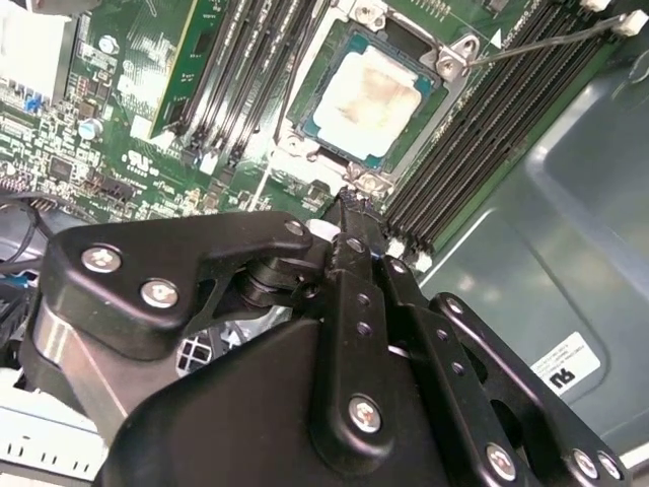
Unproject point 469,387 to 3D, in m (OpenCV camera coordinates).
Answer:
(0.029, 0.029, 0.080)

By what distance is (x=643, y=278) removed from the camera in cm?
13.9

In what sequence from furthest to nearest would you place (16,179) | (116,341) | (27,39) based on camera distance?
1. (16,179)
2. (27,39)
3. (116,341)

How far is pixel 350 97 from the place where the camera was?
194mm

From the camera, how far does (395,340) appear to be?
10.2 cm

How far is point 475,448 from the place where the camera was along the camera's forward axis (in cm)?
6.5

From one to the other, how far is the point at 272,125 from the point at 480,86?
0.106 metres

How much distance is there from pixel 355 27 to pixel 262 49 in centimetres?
4.4

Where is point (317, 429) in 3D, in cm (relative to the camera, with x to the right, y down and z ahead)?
(-0.1, 2.8, 6.1)

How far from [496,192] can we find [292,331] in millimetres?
187

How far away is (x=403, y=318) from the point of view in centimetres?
10.2

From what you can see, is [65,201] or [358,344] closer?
[358,344]

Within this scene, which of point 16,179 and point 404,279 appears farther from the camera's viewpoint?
point 16,179

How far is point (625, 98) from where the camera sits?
0.180m

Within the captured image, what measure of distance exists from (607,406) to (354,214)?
4.20 inches

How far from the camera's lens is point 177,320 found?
0.068m

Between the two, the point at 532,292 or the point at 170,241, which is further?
the point at 532,292

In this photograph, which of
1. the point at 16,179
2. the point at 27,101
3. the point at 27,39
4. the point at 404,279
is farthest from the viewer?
the point at 16,179

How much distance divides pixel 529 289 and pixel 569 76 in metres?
0.106

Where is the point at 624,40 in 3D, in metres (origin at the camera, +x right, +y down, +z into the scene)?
(0.137, -0.091, 0.180)

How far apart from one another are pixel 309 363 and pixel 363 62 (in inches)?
6.09

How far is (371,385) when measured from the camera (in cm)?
6.9

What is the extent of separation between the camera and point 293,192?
0.762 ft
